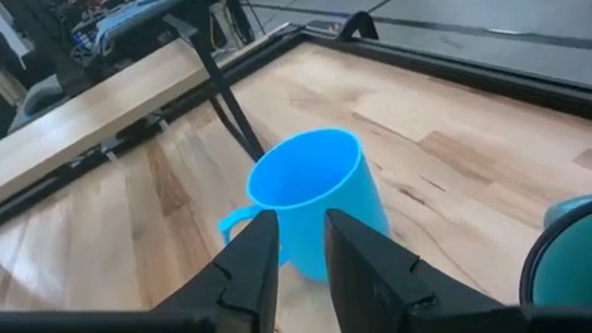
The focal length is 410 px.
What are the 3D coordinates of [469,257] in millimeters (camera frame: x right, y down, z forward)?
(117, 62, 291)

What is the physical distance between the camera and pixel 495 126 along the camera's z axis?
0.384 meters

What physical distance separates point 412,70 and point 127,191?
0.426 metres

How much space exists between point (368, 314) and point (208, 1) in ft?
3.596

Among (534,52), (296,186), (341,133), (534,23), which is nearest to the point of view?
(341,133)

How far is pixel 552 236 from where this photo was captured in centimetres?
17.2

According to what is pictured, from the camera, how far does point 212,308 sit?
2.29 inches

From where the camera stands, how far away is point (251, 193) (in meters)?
0.287

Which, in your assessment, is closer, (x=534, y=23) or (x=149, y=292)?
(x=149, y=292)

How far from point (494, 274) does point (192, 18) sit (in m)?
0.972

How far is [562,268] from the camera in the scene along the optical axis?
17.3 cm

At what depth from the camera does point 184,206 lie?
486 mm

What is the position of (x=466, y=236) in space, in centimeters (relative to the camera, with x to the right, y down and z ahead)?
(12.1, 5.0, 30.5)

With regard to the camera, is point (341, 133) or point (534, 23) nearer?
point (341, 133)

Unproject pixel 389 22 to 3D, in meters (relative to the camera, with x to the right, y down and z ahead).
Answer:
(0.669, -1.042, 2.971)

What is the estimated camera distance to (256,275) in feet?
0.231

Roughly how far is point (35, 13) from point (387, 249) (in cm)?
68.1

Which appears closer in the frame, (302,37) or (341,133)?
(341,133)

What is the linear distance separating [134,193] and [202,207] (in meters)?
0.154

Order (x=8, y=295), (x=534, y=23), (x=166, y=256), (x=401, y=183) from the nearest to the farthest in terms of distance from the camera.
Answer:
(x=401, y=183) < (x=166, y=256) < (x=8, y=295) < (x=534, y=23)

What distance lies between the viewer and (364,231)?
9.1cm

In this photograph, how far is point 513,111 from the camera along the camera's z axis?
0.392 meters

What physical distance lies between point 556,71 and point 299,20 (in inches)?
96.71
